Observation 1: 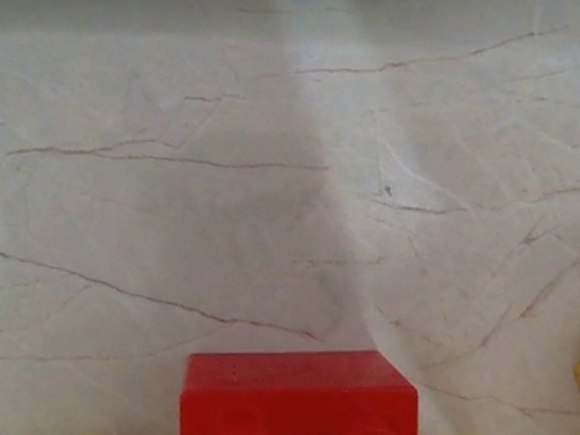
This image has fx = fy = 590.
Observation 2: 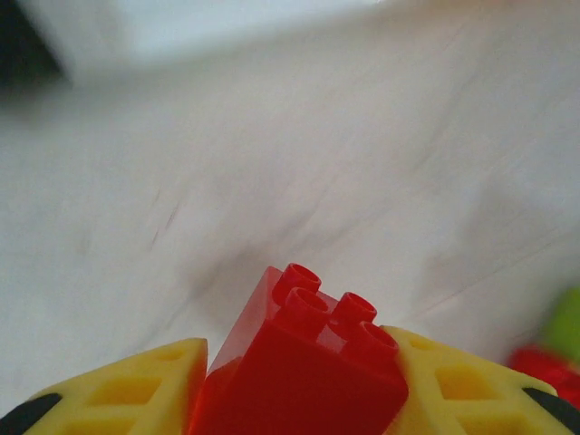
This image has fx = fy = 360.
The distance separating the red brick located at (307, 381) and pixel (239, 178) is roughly 9.1 centimeters.
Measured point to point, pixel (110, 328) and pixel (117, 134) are 7.7 centimeters apart.
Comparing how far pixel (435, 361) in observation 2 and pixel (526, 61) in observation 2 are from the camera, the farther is pixel (526, 61) in observation 2.
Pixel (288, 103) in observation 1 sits 9.3 centimeters from the camera.
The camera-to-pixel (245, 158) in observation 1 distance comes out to 9.2 centimeters.
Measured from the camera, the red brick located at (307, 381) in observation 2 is 6.7 centimeters away.
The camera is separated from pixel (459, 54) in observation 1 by 9.5 centimeters.
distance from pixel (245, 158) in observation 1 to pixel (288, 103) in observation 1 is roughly 1.1 centimeters
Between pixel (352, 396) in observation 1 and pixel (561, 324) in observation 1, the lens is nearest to pixel (352, 396) in observation 1.
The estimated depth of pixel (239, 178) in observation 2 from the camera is 14.2 centimeters.
